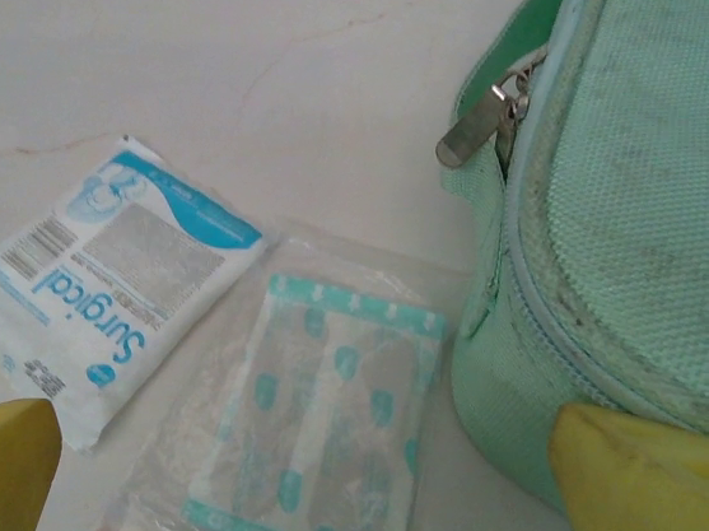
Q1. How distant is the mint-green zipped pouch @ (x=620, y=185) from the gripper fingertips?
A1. 8.1 centimetres away.

